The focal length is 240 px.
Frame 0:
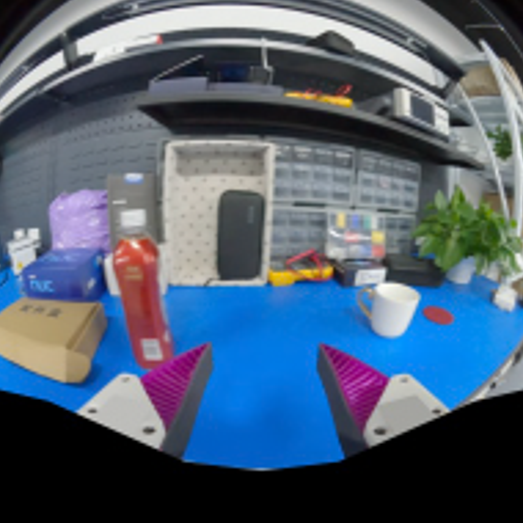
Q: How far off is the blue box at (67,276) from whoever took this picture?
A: About 36.9 cm.
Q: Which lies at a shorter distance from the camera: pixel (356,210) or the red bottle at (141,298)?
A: The red bottle at (141,298) is nearer.
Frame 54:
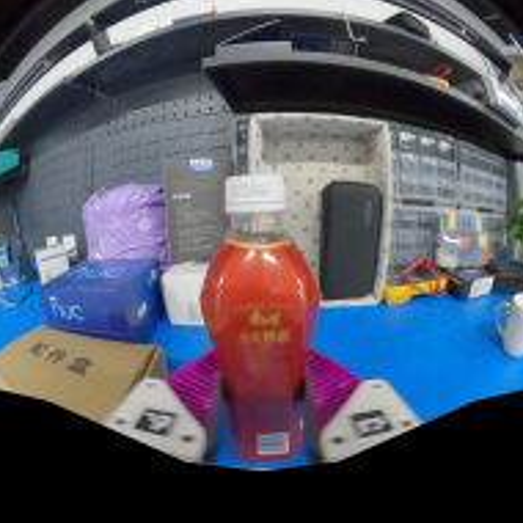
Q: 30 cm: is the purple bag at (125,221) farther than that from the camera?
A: Yes
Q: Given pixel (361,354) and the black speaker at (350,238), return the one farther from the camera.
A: The black speaker at (350,238), by depth.
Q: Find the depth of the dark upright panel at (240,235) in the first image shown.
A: Close to 56.8 cm.
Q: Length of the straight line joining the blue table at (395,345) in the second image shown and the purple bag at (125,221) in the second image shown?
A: They're about 53.6 cm apart.
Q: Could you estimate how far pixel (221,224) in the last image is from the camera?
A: 44.6 cm.
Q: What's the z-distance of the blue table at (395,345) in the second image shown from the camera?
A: The depth is 30.5 cm.
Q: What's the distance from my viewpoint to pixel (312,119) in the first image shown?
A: 55.8 cm from the camera.
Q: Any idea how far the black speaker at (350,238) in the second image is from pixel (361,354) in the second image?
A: Approximately 19.9 cm.
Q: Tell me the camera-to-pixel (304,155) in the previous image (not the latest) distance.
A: I'd estimate 61.0 cm.
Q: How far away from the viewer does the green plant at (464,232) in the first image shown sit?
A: 47.4 cm from the camera.
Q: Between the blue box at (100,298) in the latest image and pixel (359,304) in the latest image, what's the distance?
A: ~44.2 cm
